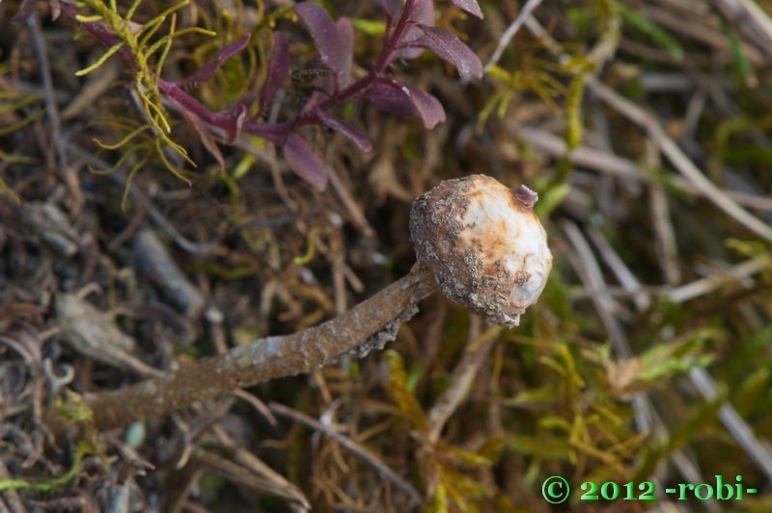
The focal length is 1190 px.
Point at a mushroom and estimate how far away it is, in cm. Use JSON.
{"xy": [448, 252], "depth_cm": 7.7}
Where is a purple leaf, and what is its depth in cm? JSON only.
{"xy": [405, 101], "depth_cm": 8.7}
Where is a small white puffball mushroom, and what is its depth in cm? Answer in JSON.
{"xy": [483, 244], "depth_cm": 7.7}
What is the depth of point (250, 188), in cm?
10.7
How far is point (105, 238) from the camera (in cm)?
10.6
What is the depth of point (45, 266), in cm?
10.2
